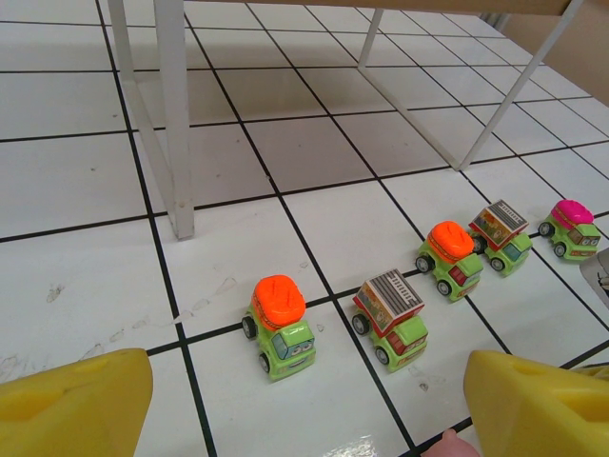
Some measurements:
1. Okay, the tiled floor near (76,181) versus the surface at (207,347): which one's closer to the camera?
The surface at (207,347).
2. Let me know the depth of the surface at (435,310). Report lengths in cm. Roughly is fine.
27 cm.
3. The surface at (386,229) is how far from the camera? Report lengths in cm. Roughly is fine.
31 cm.
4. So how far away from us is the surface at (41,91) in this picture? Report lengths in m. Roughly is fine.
0.33 m.
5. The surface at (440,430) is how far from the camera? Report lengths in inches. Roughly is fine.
8 in.
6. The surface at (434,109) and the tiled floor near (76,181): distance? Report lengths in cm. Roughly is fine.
39 cm.
